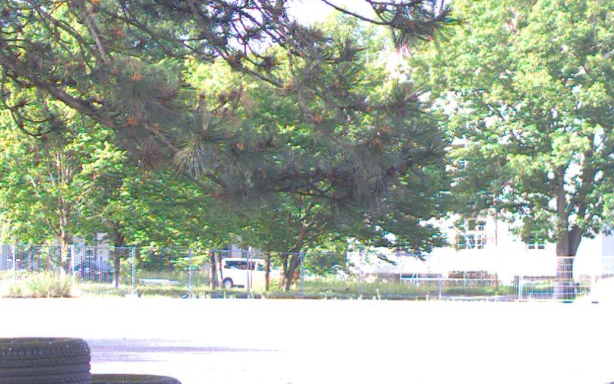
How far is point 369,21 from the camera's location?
10.2 meters

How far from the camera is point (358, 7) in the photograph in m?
9.56

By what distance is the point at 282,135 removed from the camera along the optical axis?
10.7 metres

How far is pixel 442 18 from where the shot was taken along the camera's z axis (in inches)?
382

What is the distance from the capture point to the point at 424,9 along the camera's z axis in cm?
970

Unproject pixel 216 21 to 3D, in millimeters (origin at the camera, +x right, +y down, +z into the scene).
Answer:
(-365, -681, 10146)

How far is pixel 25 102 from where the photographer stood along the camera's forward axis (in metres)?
11.0

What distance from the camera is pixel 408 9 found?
9.59 m

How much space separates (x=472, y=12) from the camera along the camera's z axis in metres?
10.2

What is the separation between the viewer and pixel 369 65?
34.4 feet
